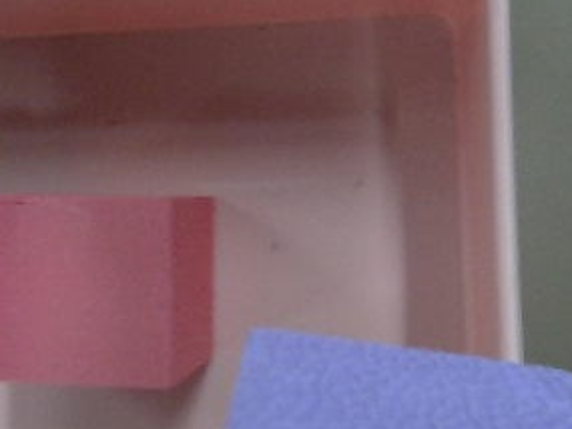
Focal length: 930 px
Query: Tell me the distance from the viewpoint to the surface at [310, 215]. No need to be exact. Write numbers in words.
Result: Thirty-five centimetres
Query: What depth would a depth sensor at the camera report for the surface at [117, 313]? No need to be exact. Write numbers in words.
Result: Thirty centimetres
Query: How far is the surface at [273, 293] from me, looking through this camera? No need to be exact. Write numbers in words.
Result: Thirty-five centimetres
Query: What is the depth value of the surface at [53, 309]? No need to be exact. Write numbers in words.
Result: Thirty centimetres
Query: please estimate depth for the surface at [71, 111]
No need to be exact. Write numbers in words.
Result: Thirty-six centimetres
Query: Compute the norm of the vector from the surface at [71, 111] to the surface at [117, 313]. No need to be exact. Write numbers in words.
Result: Ten centimetres
